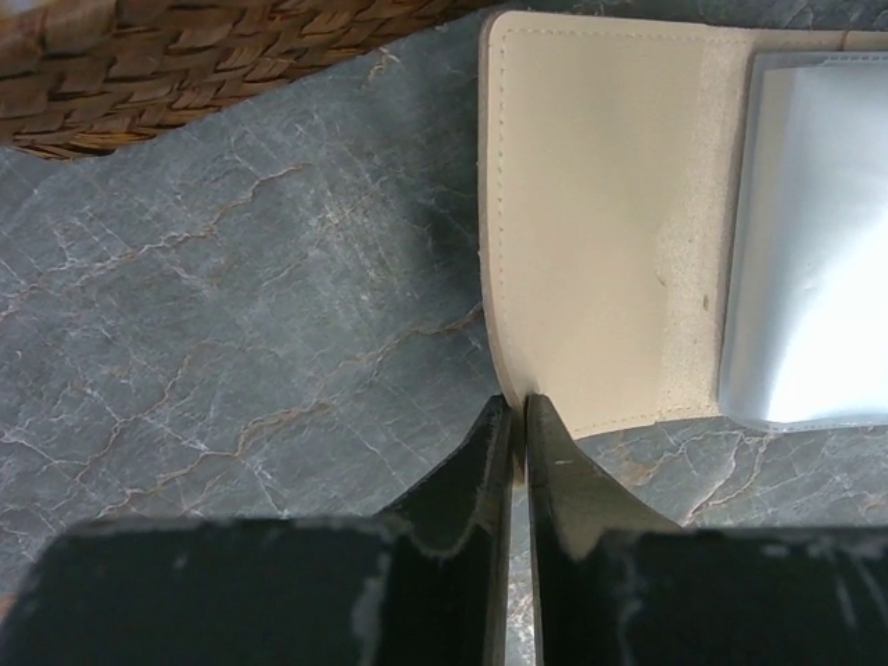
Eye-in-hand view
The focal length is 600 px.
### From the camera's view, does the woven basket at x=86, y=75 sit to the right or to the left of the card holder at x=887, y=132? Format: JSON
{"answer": "left"}

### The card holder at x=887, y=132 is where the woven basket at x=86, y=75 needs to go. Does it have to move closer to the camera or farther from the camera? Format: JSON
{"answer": "farther"}

